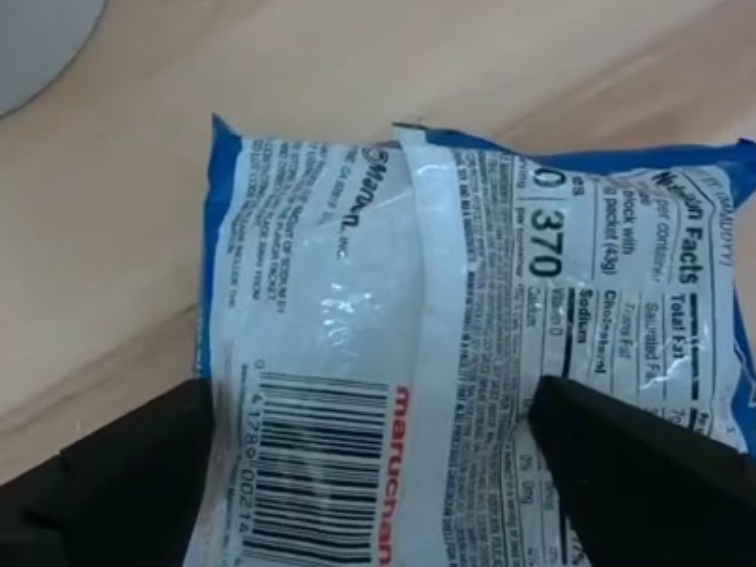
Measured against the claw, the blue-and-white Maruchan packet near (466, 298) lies right.
